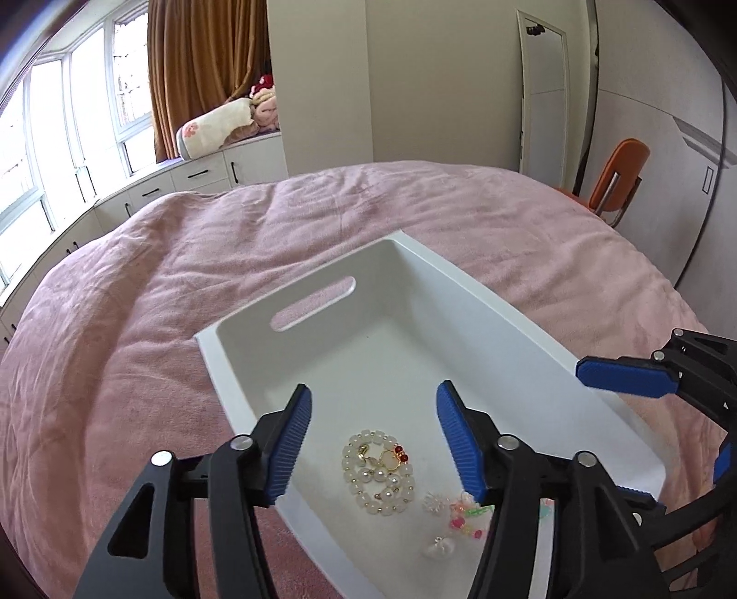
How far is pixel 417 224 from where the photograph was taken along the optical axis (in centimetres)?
42.3

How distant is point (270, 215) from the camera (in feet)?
1.613

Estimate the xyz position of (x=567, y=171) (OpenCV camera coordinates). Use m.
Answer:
(1.227, -0.919, 1.274)

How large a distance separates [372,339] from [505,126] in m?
1.482

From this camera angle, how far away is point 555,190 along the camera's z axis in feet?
1.747

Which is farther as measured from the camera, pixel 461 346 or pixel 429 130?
pixel 429 130

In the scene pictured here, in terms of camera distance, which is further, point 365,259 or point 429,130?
point 429,130

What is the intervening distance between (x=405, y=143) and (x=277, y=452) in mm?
1343

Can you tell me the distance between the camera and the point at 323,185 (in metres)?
0.578

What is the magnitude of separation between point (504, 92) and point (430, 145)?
536mm

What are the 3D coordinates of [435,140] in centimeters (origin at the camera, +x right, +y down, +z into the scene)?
(30.4, -84.0, 112.2)

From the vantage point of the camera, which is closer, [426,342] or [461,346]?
[461,346]

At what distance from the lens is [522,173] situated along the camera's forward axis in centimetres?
126.0

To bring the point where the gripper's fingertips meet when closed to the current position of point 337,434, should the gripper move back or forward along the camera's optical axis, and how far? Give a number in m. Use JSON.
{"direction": "forward", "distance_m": 0.087}

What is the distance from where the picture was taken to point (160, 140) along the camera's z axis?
128.2 cm

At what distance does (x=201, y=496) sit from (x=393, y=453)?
16.7 cm

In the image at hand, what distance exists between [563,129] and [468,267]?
1619 millimetres

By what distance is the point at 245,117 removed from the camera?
3.502 ft

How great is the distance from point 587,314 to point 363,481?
31.4 centimetres

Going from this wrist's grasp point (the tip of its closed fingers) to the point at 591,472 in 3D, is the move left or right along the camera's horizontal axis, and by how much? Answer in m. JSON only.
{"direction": "right", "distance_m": 0.063}

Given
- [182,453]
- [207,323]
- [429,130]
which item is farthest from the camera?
[429,130]

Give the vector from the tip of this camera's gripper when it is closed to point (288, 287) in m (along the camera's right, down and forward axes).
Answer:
(-0.059, -0.057, 0.066)

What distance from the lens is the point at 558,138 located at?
1124 mm

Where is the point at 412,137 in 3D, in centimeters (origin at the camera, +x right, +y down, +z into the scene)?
(18.7, -82.5, 109.4)

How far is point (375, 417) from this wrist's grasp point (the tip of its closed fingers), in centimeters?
10.8

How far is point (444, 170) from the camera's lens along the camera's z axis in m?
0.617

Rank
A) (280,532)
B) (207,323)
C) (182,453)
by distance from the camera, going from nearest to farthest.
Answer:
(280,532) < (182,453) < (207,323)
